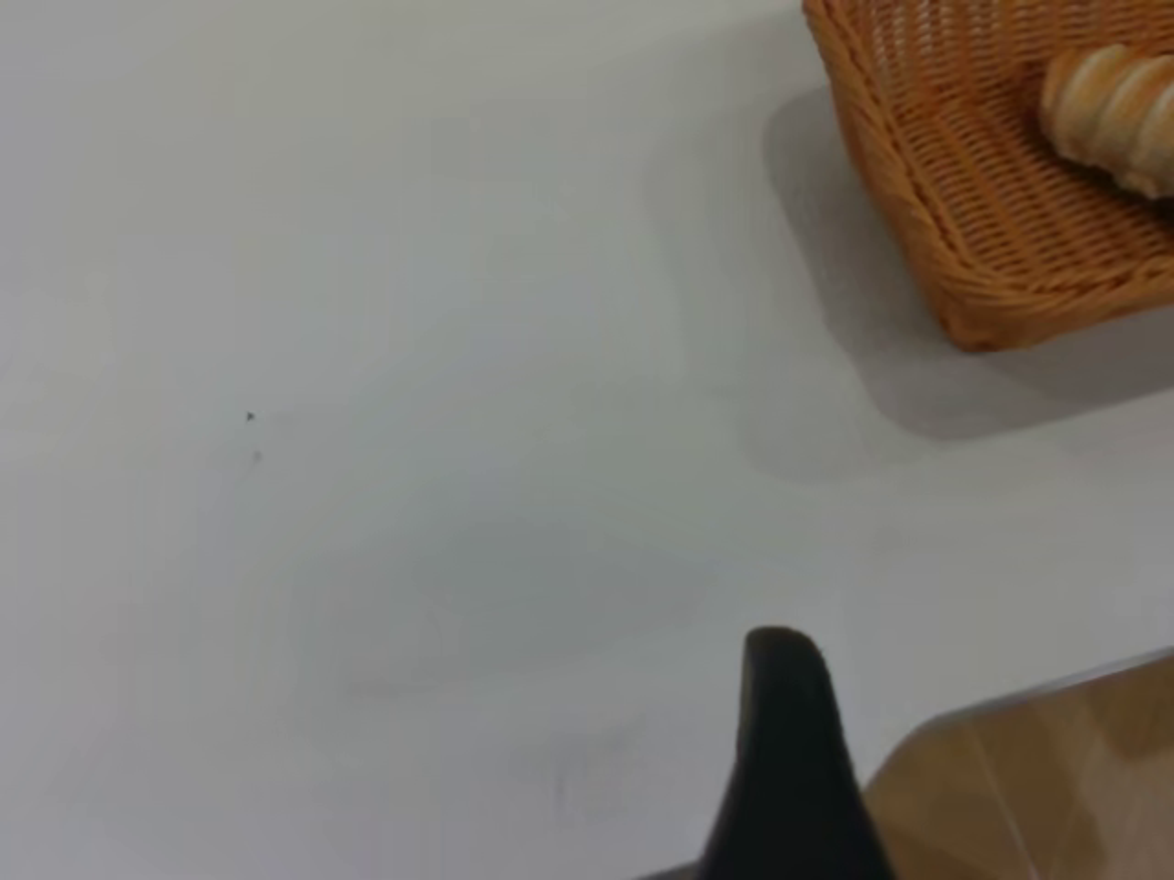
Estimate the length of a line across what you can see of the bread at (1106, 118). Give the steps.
Real size ≈ 5.2 cm
Edges: (1106, 46), (1106, 171)
Size in the image = 171 − 46 = 125 px
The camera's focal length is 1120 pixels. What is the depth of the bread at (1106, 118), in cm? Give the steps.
Distance from the camera = focal length × real size / size in the image = 1120 × 5.2 / 125 = 46.6 cm
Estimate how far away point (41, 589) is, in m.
0.453
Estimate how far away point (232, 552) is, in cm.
45.6
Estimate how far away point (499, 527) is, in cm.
45.5
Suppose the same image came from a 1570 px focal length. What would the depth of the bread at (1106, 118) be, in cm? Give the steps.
Distance from the camera = focal length × real size / size in the image = 1570 × 5.2 / 125 = 65.3 cm
